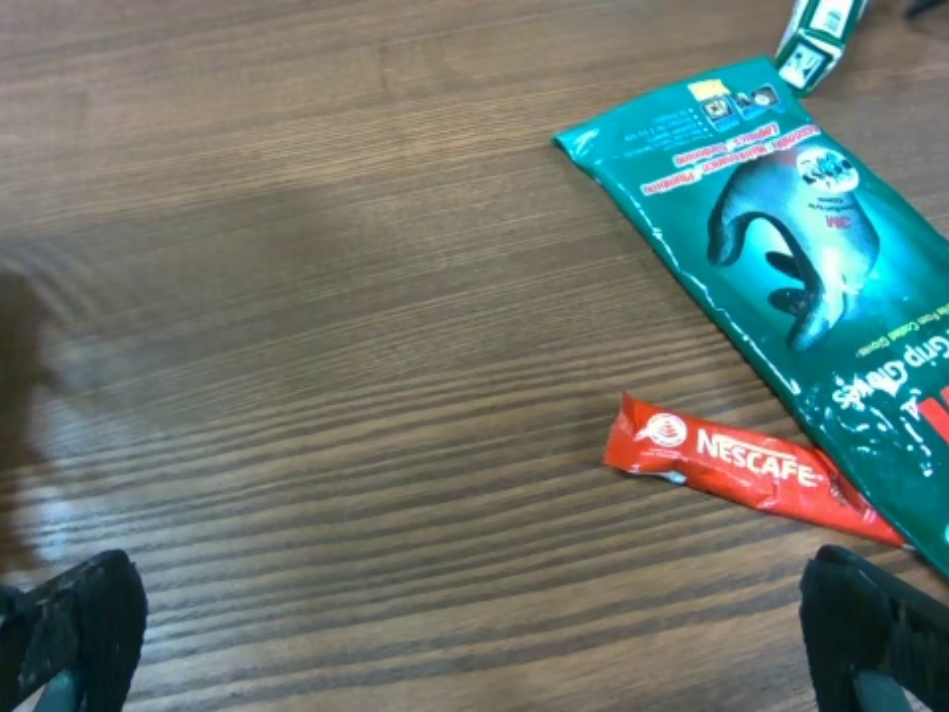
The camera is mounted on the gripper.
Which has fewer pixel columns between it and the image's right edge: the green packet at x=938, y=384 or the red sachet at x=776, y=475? the green packet
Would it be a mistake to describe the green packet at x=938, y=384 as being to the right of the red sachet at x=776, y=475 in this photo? no
